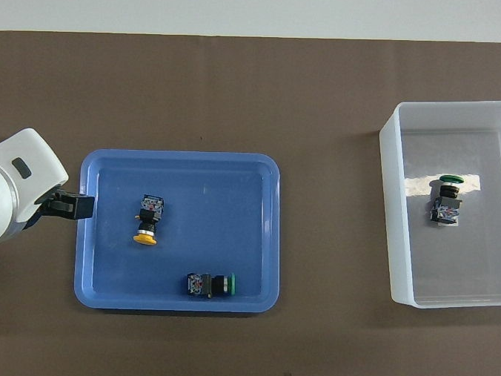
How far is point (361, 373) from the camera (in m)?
0.853
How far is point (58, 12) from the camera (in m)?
0.935
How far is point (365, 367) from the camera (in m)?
0.854
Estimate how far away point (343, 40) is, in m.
0.934
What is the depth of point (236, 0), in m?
0.943
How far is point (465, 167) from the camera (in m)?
0.896
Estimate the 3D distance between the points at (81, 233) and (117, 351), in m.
0.206
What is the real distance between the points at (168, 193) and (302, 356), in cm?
35.8
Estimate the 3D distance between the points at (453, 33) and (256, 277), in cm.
58.6
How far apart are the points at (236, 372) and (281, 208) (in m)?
0.287
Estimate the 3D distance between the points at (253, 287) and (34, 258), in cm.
37.9
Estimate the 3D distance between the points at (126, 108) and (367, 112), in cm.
43.6
